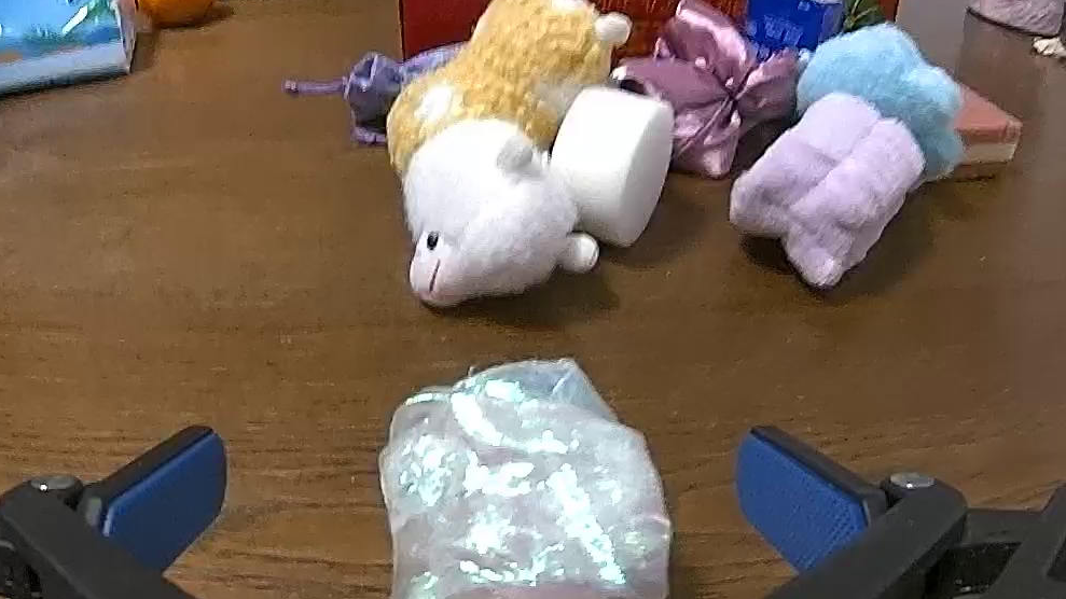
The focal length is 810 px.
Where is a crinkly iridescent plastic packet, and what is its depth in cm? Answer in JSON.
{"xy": [522, 502], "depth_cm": 15.0}
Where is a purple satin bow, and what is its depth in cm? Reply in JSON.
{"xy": [716, 93], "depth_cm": 36.7}
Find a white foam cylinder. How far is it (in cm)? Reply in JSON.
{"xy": [613, 163], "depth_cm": 29.0}
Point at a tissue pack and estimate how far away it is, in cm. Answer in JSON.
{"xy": [35, 33], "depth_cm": 45.0}
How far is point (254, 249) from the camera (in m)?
0.32
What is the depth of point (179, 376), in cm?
25.3
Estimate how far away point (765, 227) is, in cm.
29.6
